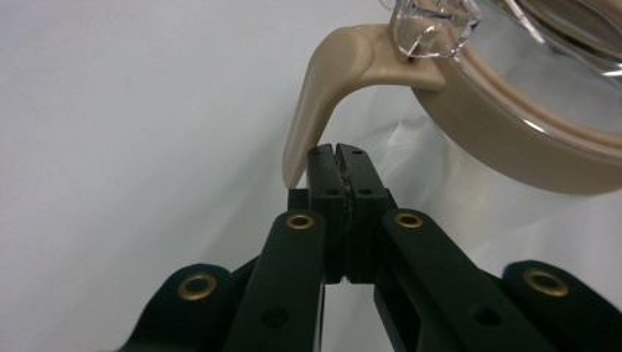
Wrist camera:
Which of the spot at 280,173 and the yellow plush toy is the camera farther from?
There isn't a yellow plush toy in this view.

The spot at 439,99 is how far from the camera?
about 9.4 cm

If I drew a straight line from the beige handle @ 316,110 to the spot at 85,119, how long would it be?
about 12.3 cm

